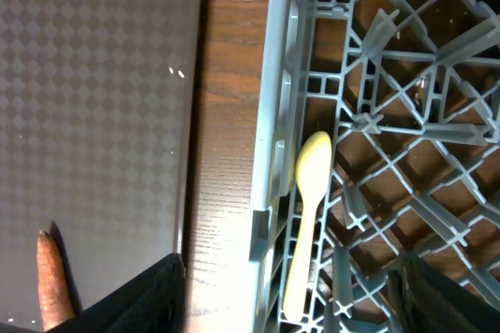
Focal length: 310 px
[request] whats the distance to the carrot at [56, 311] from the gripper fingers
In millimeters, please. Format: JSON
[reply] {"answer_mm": 323}
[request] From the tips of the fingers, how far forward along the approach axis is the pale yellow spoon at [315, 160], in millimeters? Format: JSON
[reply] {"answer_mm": 127}
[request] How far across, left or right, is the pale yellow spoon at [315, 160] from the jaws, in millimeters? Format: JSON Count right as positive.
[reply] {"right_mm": 21}
